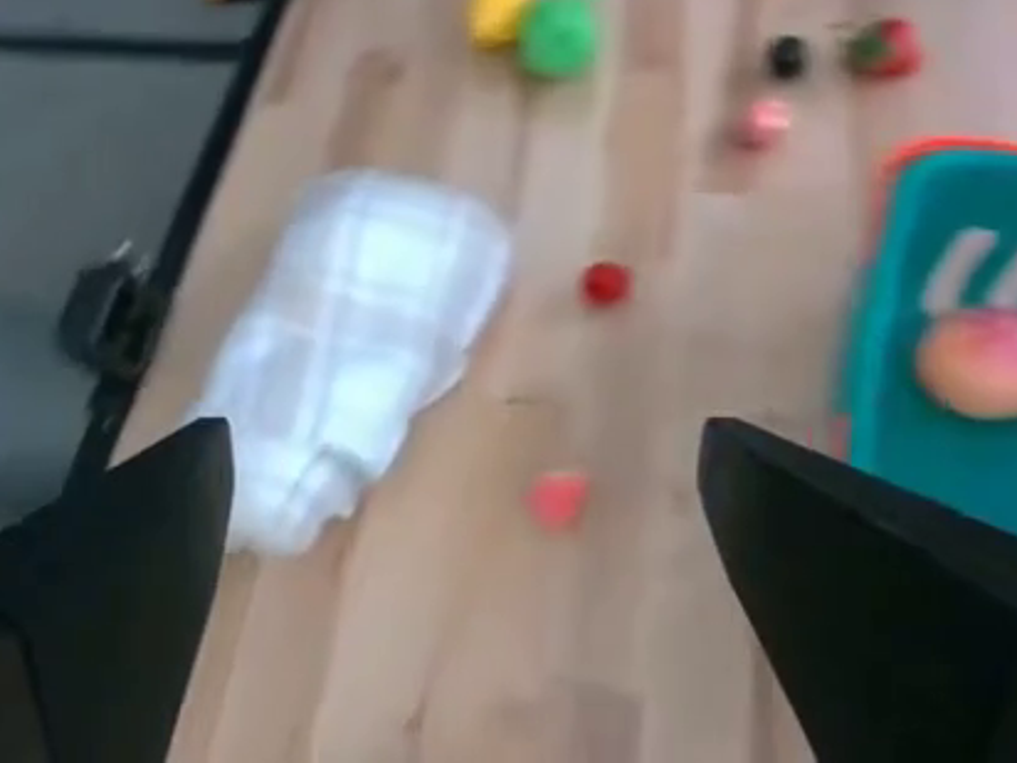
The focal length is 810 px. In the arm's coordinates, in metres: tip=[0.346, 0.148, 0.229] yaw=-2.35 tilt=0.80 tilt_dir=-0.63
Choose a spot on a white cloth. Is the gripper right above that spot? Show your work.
White cloth: at (364, 317)
Spot straight below the gripper: (514, 617)
Error right in the picture: about -0.061 m
Error up in the picture: about 0.129 m
Picture right, in the arm's axes = (cos(yaw), sin(yaw)) = (cos(-2.35), sin(-2.35)) = (-0.703, -0.711)
Picture up, in the arm's axes = (-sin(yaw), cos(yaw)) = (0.711, -0.703)
Move = error right * picture right + error up * picture up = -0.061 * (-0.703, -0.711) + 0.129 * (0.711, -0.703) = (0.135, -0.047) m
Goal = tip + move = (0.346, 0.148) + (0.135, -0.047) = (0.481, 0.101) m
Length of the move = sqrt(0.135^2 + (-0.047)^2) = 0.143 m
Lined up (within 0.02 m)? 0.143 >= 0.02, so no
